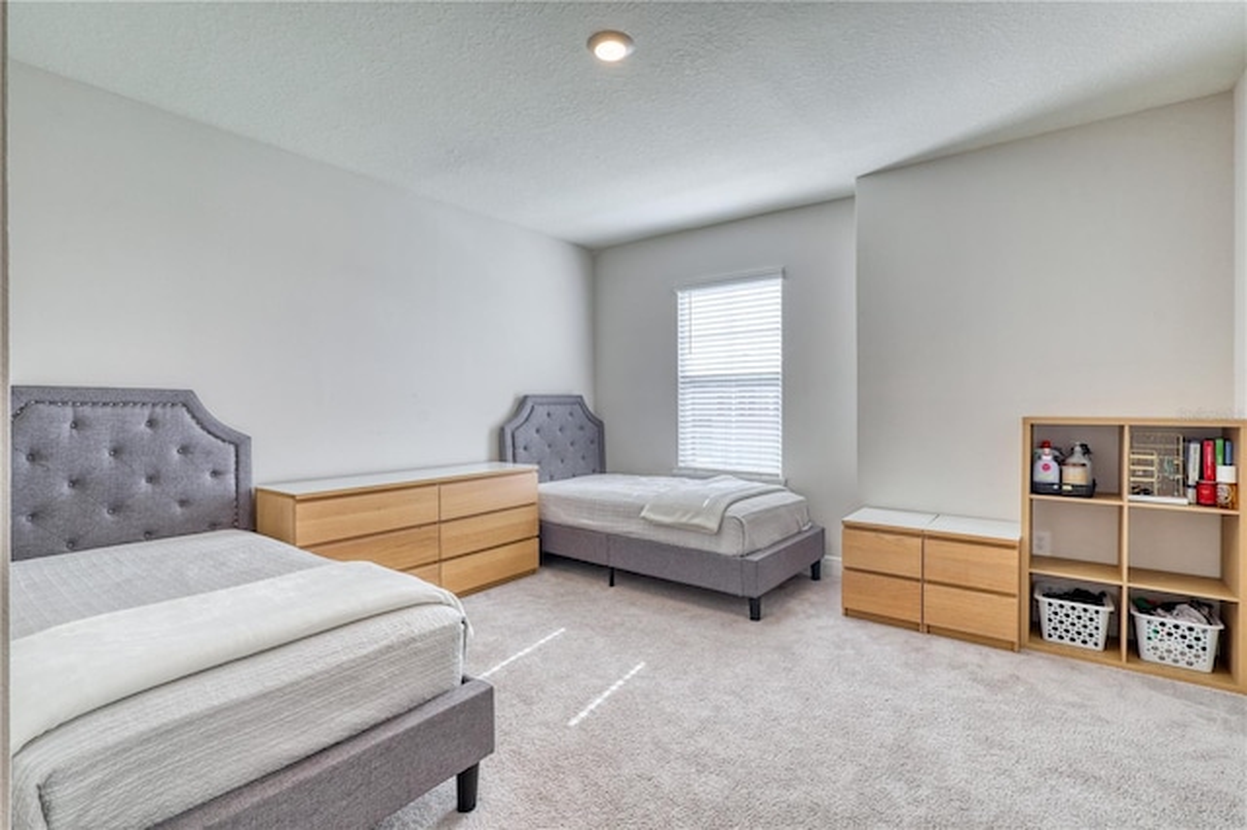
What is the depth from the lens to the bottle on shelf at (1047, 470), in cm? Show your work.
Edge pixels: (1045, 439), (1045, 494)
True span across the view ≈ 26.2 cm
Span in the image = 494 − 439 = 55 px
Focal length ≈ 590 px
Depth = focal length × true span ÷ span in the image = 590 × 26.2 ÷ 55 = 281.1 cm
